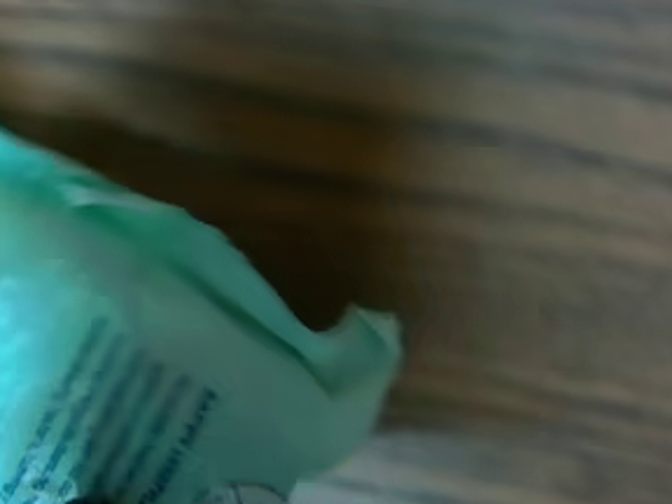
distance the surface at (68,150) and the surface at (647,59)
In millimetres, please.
approx. 77 mm
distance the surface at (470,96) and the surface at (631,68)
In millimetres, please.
approx. 20 mm
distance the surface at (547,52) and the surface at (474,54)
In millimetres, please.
approx. 9 mm
